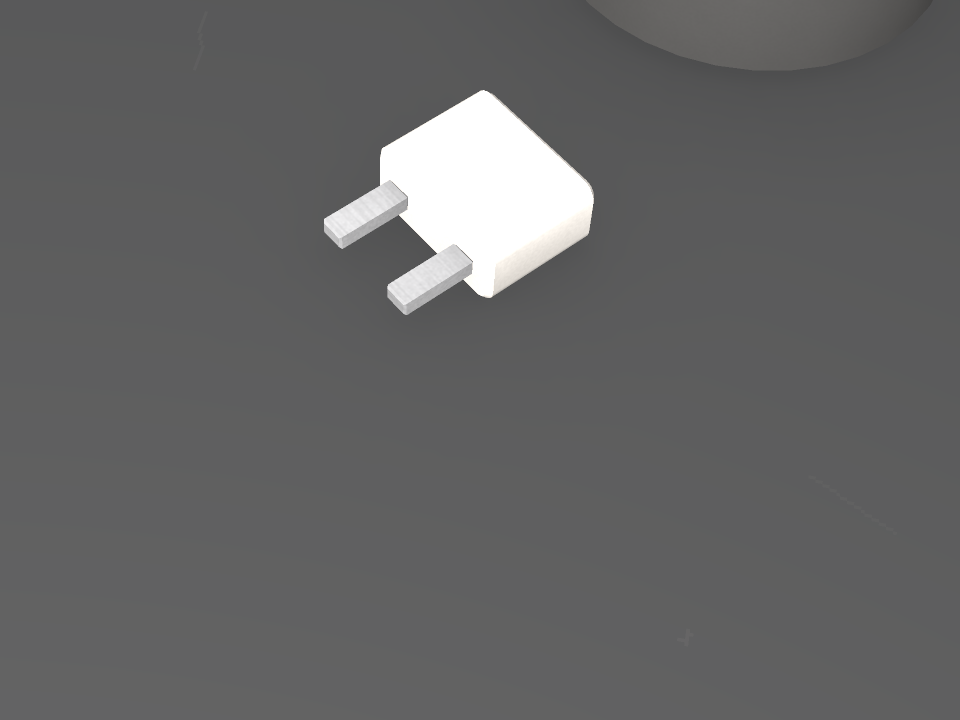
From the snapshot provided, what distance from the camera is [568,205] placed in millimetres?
378

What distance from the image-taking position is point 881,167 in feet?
1.345

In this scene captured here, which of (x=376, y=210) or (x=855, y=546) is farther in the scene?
(x=376, y=210)

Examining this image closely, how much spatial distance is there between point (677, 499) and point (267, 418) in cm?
8.5

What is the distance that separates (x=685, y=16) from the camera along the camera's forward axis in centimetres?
41.1

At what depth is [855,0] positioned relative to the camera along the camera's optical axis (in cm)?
40.6

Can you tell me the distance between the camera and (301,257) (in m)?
0.388

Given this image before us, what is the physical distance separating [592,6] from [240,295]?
11.6 centimetres

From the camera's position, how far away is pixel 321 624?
1.113 ft

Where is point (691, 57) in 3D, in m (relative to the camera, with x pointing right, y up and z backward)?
(0.050, 0.071, -0.421)

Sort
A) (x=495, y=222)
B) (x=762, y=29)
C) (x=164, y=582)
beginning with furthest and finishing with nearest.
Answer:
(x=762, y=29) > (x=495, y=222) > (x=164, y=582)

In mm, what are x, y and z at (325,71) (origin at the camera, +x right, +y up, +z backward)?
(-36, 68, -419)

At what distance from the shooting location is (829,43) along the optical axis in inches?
16.35

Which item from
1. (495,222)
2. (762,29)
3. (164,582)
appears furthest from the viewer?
(762,29)

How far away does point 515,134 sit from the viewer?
0.387 metres

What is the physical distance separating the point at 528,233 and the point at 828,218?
0.240ft

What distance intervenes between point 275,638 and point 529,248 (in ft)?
0.323

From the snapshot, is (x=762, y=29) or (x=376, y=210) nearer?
(x=376, y=210)

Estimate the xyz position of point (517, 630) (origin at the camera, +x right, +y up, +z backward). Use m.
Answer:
(0.007, -0.051, -0.340)

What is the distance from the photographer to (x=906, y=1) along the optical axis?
0.418 m

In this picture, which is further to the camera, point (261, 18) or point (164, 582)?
point (261, 18)

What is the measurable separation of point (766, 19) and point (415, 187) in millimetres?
92

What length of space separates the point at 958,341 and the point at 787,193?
5.2 cm
